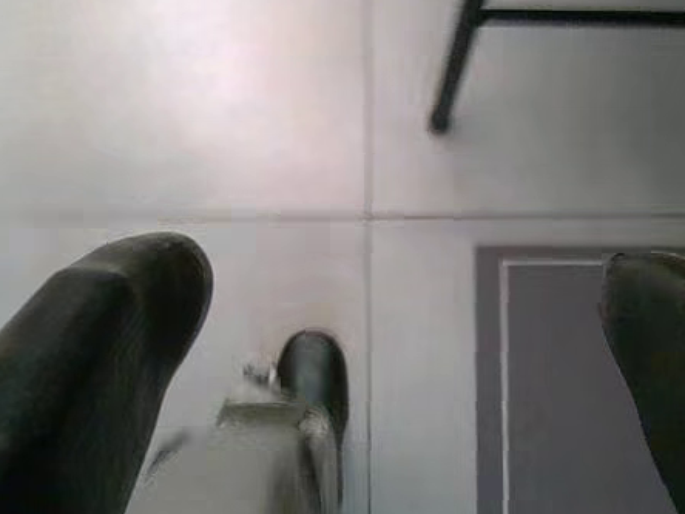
**What's the camera depth reading for the surface at (141, 323)?
[A] 8 centimetres [B] 12 centimetres**
A

**Out of the surface at (306, 30) and the surface at (54, 309), which one is the farther away?
[A] the surface at (306, 30) [B] the surface at (54, 309)**
A

**From the camera, how far is the surface at (296, 30)?
[A] 365 centimetres [B] 114 centimetres [C] 64 centimetres [D] 204 centimetres**
C

